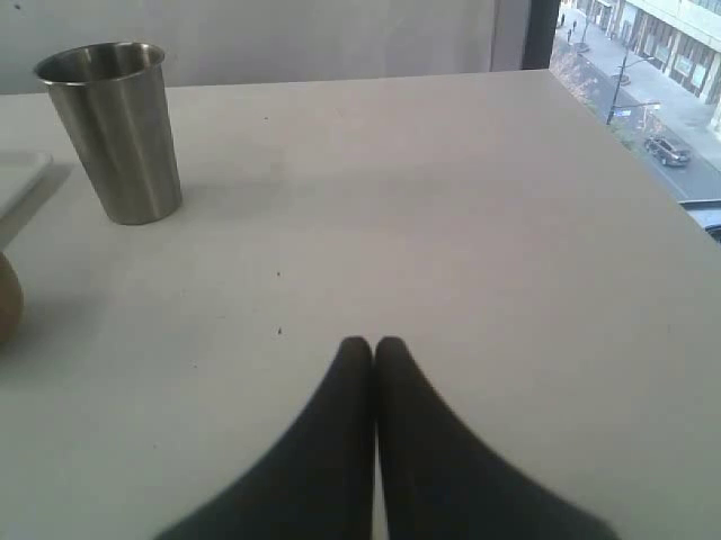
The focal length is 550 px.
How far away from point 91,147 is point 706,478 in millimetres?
406

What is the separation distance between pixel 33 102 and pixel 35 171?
0.739 feet

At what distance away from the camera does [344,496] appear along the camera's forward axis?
2.50 inches

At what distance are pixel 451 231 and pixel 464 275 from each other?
54 mm

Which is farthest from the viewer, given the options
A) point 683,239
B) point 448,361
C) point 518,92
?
point 518,92

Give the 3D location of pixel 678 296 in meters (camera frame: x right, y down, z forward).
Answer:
(0.203, 0.035, 0.356)

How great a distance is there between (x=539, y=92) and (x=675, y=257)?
13.14 inches

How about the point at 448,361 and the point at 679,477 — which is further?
the point at 448,361

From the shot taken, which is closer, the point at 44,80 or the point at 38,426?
the point at 38,426

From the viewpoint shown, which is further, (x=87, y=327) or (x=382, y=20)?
(x=382, y=20)

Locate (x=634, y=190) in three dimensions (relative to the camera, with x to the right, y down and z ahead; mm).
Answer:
(231, -42, 469)

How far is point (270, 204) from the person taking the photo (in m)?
0.46

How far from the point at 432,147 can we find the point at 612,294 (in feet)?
0.80

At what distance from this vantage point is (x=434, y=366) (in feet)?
1.02

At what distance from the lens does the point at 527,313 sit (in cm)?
34.7

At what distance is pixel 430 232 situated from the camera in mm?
423

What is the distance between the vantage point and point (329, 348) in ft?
1.07

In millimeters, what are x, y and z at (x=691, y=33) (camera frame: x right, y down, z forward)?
(998, -626, 1684)

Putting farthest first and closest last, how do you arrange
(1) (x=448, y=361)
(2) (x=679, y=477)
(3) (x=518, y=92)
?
1. (3) (x=518, y=92)
2. (1) (x=448, y=361)
3. (2) (x=679, y=477)

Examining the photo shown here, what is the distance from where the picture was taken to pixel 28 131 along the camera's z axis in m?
0.60

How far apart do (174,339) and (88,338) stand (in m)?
0.05

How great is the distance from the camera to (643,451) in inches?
10.47

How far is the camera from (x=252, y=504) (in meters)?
0.06
